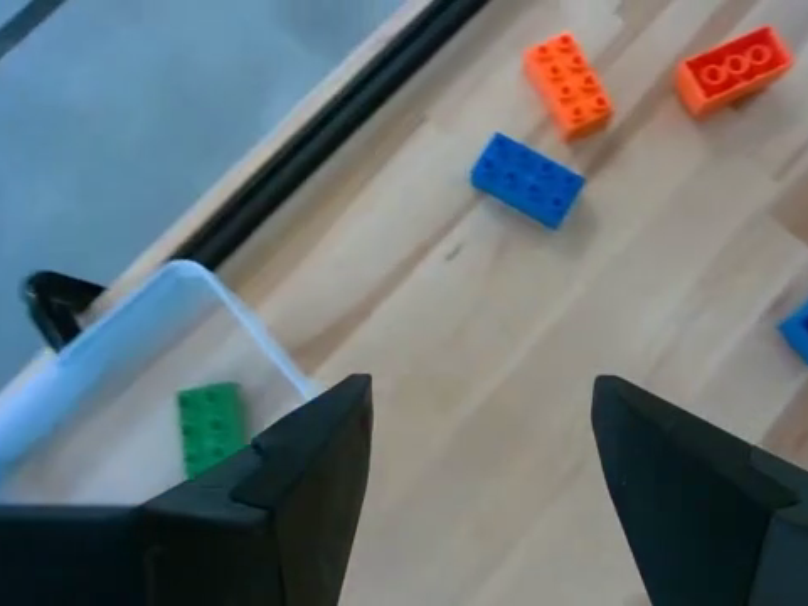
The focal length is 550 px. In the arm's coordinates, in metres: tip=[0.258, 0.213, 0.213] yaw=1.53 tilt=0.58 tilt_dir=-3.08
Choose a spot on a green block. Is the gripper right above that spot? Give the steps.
Green block: pixel (207, 426)
Going straight down, the gripper lands at: (485, 423)
Offset right in the image ≈ -0.161 m
Offset up in the image ≈ -0.003 m
Image right, in the arm's axes = (cos(yaw), sin(yaw)) = (cos(1.53), sin(1.53)) = (0.041, 0.999)
Image up, in the arm's axes = (-sin(yaw), cos(yaw)) = (-0.999, 0.041)
Move = offset right × image right + offset up × image up = -0.161 × (0.041, 0.999) + (-0.003) × (-0.999, 0.041) = (-0.004, -0.161) m
New position = tip + move = (0.258, 0.213) + (-0.004, -0.161) = (0.254, 0.052) m
Distance to move = √((-0.004)² + (-0.161)²) = 0.161 m
Lined up (within 0.02 m)? 0.161 ≥ 0.02, so no
